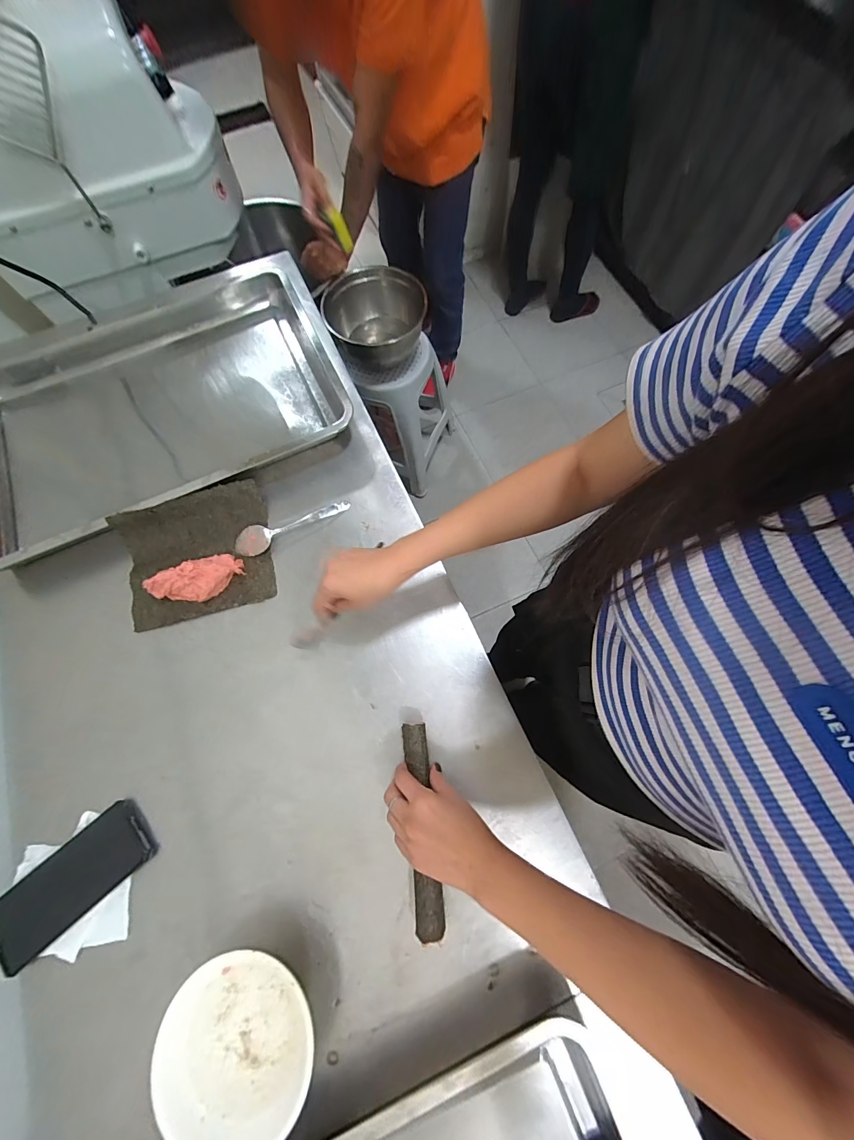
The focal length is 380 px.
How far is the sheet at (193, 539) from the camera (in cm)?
54.4
